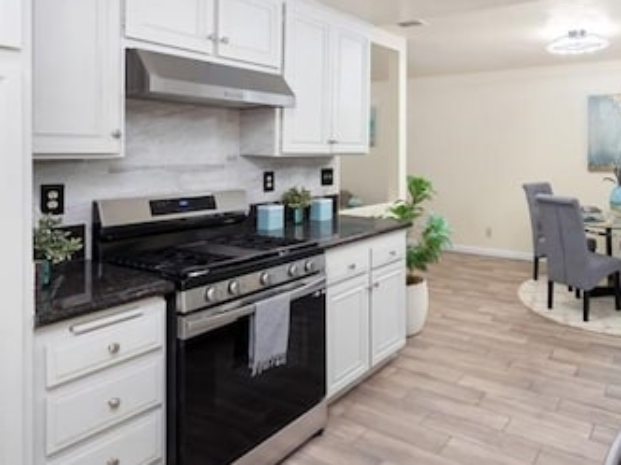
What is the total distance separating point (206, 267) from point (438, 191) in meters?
4.93

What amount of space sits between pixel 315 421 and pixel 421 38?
10.6 feet

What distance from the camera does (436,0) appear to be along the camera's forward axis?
2.54 meters

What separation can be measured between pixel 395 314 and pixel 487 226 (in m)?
3.38

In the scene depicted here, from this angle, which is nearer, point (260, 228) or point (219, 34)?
point (219, 34)

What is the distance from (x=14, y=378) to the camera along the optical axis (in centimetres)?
161

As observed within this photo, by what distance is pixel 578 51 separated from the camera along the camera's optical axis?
3.53 m

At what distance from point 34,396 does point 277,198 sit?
5.48 ft

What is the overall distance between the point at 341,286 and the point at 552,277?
2.18 m

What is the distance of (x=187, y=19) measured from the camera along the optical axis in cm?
220

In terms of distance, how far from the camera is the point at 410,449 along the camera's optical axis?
2.25 meters

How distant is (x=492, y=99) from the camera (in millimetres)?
5510

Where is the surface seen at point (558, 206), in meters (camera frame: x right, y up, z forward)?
(1.99, 0.20, 3.36)

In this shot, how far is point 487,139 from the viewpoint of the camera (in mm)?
5650

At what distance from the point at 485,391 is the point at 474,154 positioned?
154 inches

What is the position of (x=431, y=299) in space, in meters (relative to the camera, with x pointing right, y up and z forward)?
(1.17, -0.62, 4.30)

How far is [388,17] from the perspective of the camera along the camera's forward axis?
117 inches

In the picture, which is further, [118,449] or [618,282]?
[618,282]

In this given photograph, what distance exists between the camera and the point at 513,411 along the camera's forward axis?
2416 mm

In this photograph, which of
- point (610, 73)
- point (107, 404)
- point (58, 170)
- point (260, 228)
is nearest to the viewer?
point (107, 404)

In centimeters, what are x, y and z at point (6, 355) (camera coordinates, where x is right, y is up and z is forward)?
(-80, -32, 159)

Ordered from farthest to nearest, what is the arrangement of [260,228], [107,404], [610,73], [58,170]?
[610,73] → [260,228] → [58,170] → [107,404]

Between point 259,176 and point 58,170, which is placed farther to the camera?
point 259,176
